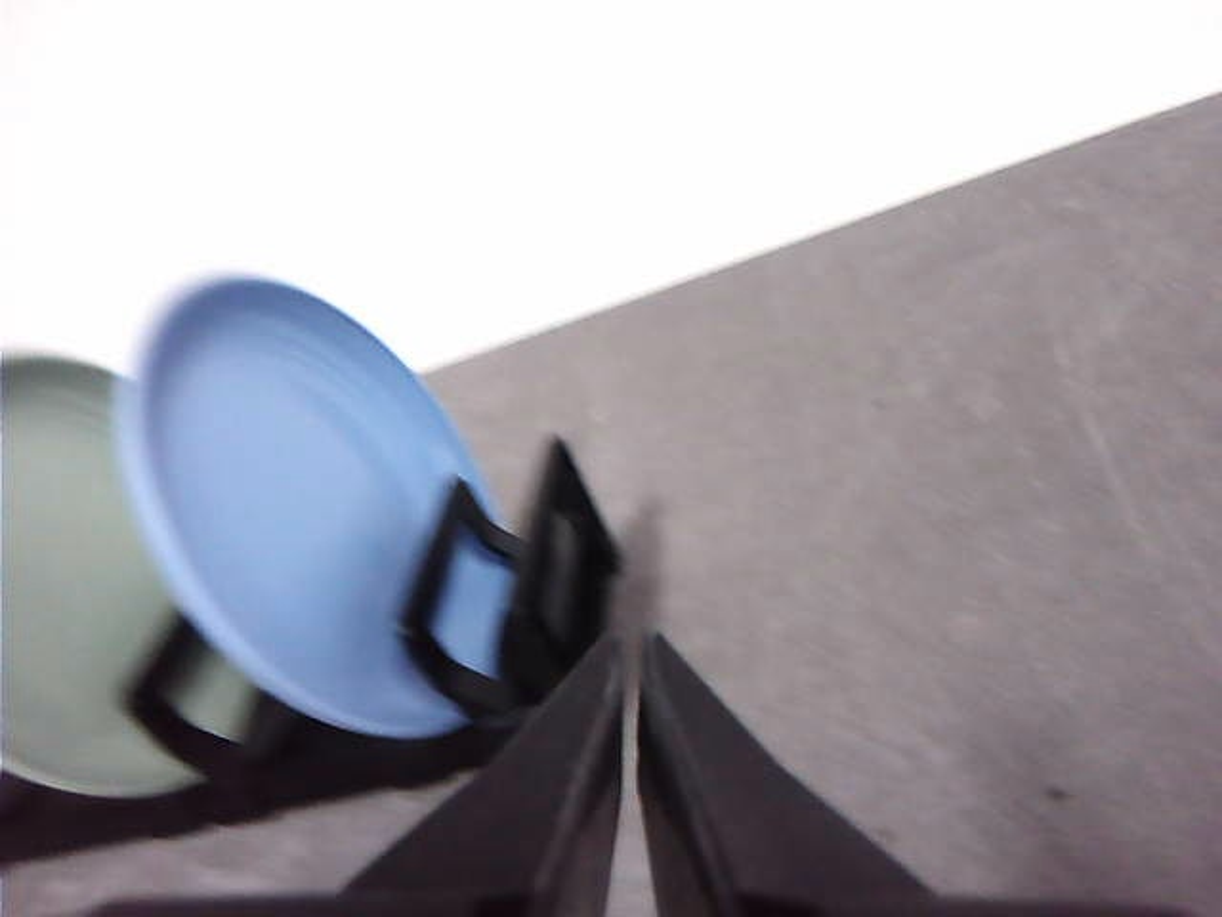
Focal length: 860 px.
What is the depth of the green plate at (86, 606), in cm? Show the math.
Real size ≈ 19.4 cm
Opposite edges: (88, 367), (100, 795)
Apparent size = √((100 − 88)² + (795 − 367)²) = 428 px
Distance from the camera = focal length × real size / apparent size = 860 × 19.4 / 428 = 39.0 cm
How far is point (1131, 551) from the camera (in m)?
0.323
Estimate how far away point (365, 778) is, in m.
0.353
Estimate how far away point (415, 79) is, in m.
0.650
